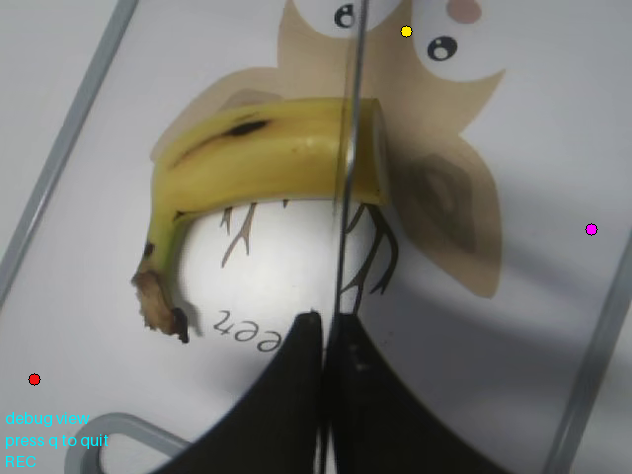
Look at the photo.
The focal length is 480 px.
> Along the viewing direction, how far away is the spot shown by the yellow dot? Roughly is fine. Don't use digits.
One hundred ninety-one millimetres
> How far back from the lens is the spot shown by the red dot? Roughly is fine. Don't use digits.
One hundred ninety-three millimetres
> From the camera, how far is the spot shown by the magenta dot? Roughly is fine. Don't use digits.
One hundred seventy-eight millimetres
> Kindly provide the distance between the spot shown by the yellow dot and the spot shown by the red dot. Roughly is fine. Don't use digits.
Two hundred millimetres
